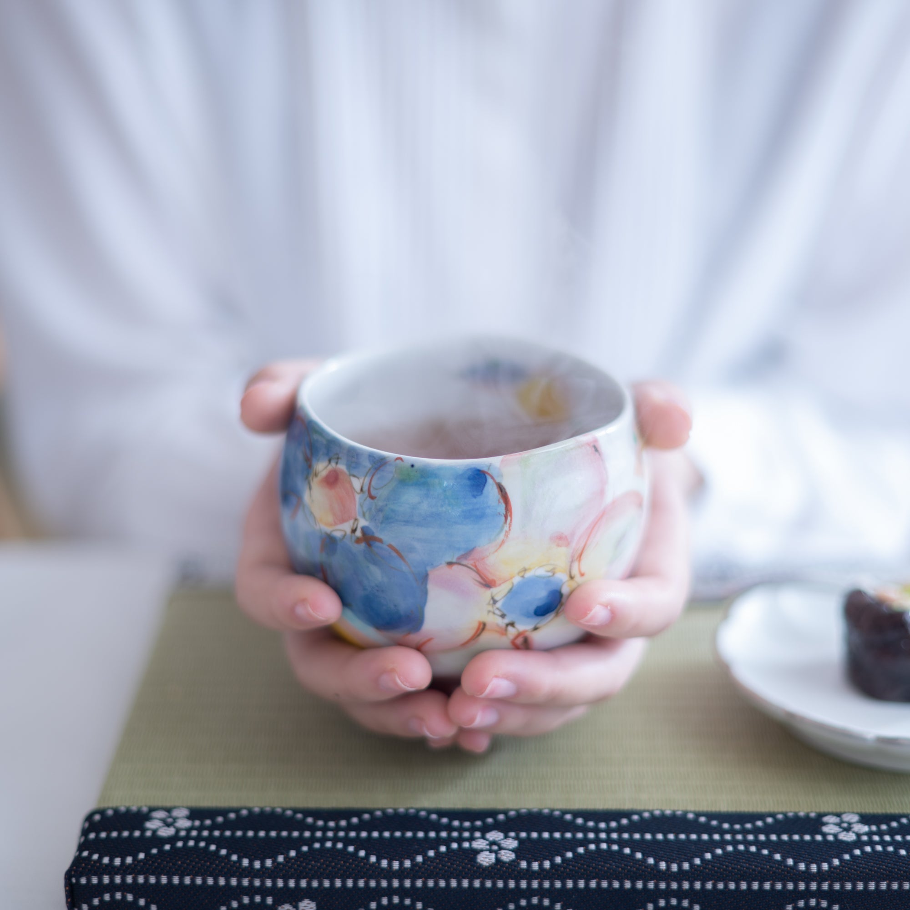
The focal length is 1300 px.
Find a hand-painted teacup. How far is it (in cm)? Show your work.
Position in the image: (468, 502)
Edge pixels: (283, 505), (646, 483)
Size in pixels = sqrt((646 - 283)**2 + (505 - 483)**2) = 364 px
True size ~ 9.4 cm
Depth = focal length * true size / size in pixels = 1300 * 9.4 / 364 = 33.6 cm
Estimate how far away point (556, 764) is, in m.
0.37
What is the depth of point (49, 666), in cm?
42.7
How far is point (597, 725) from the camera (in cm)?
38.6
